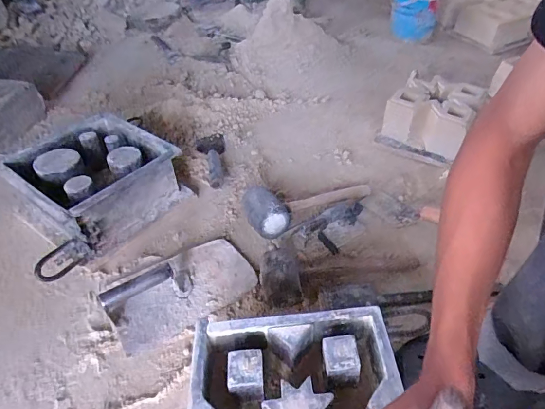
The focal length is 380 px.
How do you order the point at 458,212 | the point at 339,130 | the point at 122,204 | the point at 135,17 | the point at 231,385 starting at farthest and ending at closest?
1. the point at 135,17
2. the point at 339,130
3. the point at 122,204
4. the point at 231,385
5. the point at 458,212

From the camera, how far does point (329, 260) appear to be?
2.294ft

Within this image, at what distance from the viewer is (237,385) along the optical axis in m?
0.42

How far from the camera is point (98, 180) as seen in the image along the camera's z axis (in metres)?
0.84

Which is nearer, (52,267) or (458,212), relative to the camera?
(458,212)

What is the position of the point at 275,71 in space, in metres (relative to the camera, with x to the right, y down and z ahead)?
(0.013, -0.443, 1.279)

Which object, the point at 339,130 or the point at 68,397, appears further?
the point at 339,130

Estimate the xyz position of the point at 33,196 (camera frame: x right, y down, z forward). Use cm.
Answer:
(-38.6, -1.3, 65.6)

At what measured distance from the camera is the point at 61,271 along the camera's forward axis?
2.088ft

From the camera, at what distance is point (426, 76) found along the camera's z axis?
129.8 centimetres

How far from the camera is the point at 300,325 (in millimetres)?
464

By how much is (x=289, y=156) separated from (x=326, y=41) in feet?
2.10

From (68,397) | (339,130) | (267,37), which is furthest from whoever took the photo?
(267,37)

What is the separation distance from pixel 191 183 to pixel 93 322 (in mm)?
345

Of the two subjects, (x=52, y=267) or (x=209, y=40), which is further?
(x=209, y=40)

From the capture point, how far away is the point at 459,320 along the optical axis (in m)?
0.34

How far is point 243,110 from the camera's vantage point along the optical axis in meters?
1.07

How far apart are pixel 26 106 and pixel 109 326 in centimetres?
68.9

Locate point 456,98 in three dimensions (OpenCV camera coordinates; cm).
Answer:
(47.1, -27.1, 94.5)

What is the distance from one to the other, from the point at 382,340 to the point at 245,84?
3.125ft

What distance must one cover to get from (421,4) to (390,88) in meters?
0.52

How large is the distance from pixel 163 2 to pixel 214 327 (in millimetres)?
1603

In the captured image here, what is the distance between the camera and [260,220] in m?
0.69
